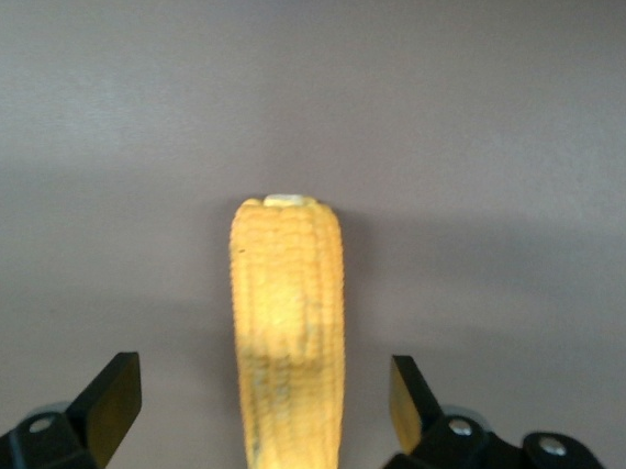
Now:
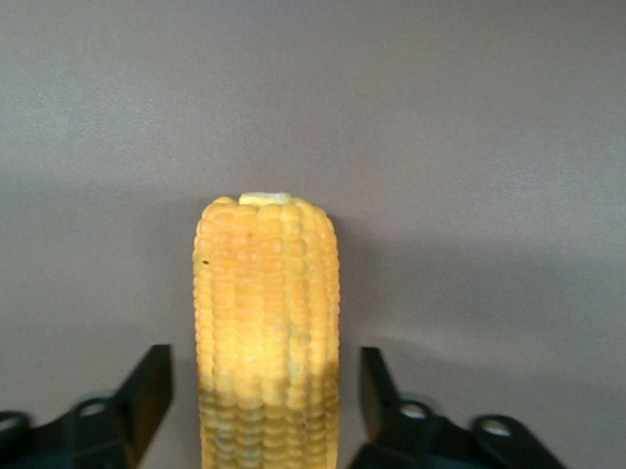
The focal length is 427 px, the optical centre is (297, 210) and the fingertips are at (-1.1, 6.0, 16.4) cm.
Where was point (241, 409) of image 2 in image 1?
[271, 358]
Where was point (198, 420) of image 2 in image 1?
[237, 369]
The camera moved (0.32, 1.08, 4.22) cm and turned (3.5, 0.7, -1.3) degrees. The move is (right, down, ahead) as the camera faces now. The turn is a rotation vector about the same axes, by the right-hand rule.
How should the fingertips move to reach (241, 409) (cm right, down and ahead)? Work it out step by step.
In image 1: (271, 358)
Lens distortion: small
With the camera's turn undone = (271, 358) rotated by (-3.5, -0.7, 1.3) degrees = (261, 387)
Shift in y = 387 - 409 = -22 px
Pixels from centre = 387 - 210 = 177 px
Depth = (focal length * move down - pixels from centre * move ahead) / shift = (427 * 1.08 - 177 * 4.22) / (-22) = (461.16 - 746.94) / (-22) = -285.78 / (-22) = 13.0 cm
Right of the camera = (x - centre x) * depth / focal length = (241 - 297) * 13.0 / 427 = -1.7 cm
Down from the camera = (y - centre y) * depth / focal length = (409 - 210) * 13.0 / 427 = 6.1 cm
From the fingertips = (right, down, depth) - fingertips = (-1.7, 6.1, 13.0) - (-1.1, 6.0, 16.4) = (-0.6, 0.1, -3.4) cm
Between the fingers? maybe
